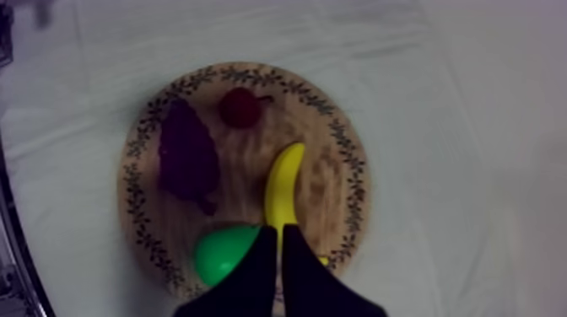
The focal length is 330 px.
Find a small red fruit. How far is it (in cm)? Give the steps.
Location: (239, 104)
Opposite edges: (225, 94), (254, 123)
Apparent size = √((254 − 225)² + (123 − 94)²) = 41 px
Physical size ≈ 4.7 cm
Depth = focal length × physical size / apparent size = 330 × 4.7 / 41 = 37.8 cm
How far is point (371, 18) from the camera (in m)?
0.47
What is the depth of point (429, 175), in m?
0.45
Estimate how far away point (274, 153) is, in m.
0.40
